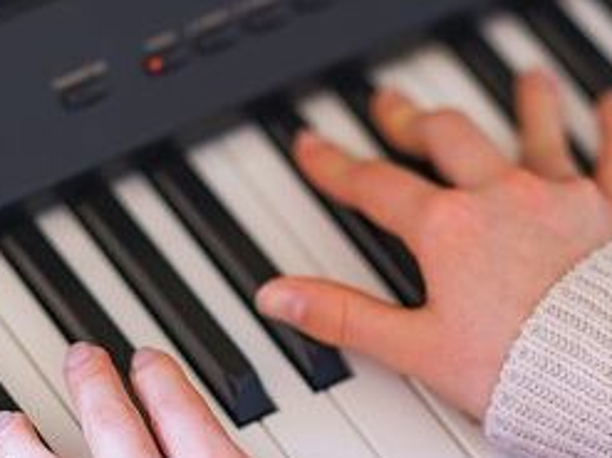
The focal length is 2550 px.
Edge to edge, the black piano key seen at (x=177, y=308) spans 0.013 m.
